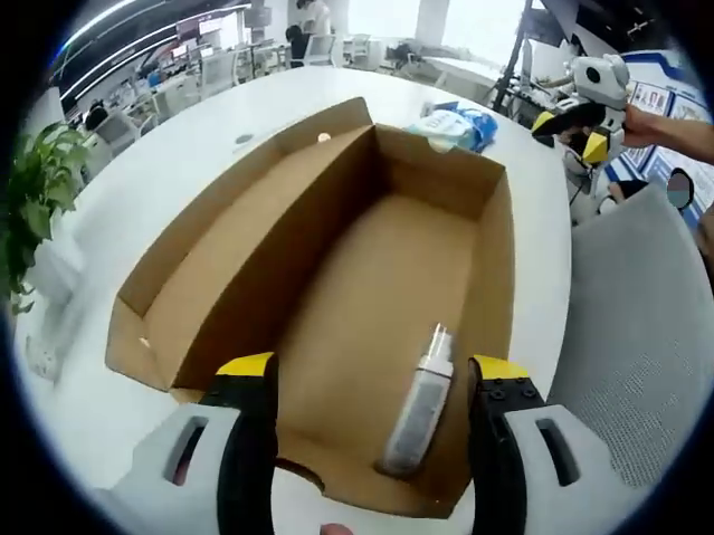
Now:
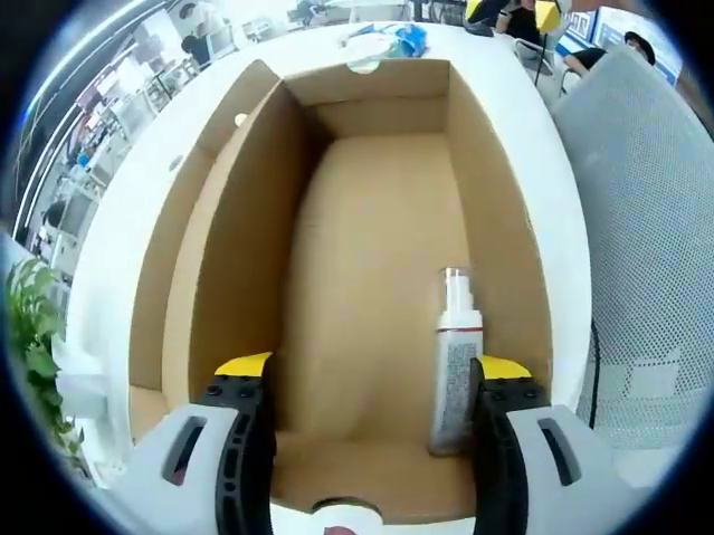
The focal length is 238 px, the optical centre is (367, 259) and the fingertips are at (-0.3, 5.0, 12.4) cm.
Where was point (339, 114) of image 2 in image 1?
[403, 173]
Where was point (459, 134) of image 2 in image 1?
[487, 230]
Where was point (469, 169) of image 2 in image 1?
[484, 260]
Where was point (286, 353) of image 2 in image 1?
[281, 352]
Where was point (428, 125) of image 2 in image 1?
[467, 212]
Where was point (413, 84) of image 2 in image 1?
[470, 175]
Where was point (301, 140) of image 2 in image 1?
[363, 178]
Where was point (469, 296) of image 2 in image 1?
[448, 350]
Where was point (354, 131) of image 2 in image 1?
[410, 191]
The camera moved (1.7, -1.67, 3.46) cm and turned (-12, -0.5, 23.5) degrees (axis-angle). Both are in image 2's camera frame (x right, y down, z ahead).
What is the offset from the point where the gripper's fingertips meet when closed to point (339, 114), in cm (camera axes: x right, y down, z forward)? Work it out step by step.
Match in image 1: (403, 173)
Lens distortion: too large to triangulate
Estimated depth ≈ 20.1 cm
Right of the camera ≈ -2.8 cm
Down from the camera ≈ -14.3 cm
From the fingertips = (right, down, depth) - fingertips = (-2.8, -14.3, 20.1) - (-0.3, 5.0, 12.4) = (-2.5, -19.3, 7.7) cm
Between the fingers? no
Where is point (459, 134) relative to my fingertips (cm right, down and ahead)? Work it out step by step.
Match in image 1: (487, 230)
Lens distortion: too large to triangulate
Estimated depth ≈ 16.4 cm
Right of the camera ≈ 7.5 cm
Down from the camera ≈ -10.2 cm
From the fingertips = (right, down, depth) - fingertips = (7.5, -10.2, 16.4) - (-0.3, 5.0, 12.4) = (7.8, -15.2, 4.0) cm
Between the fingers? no
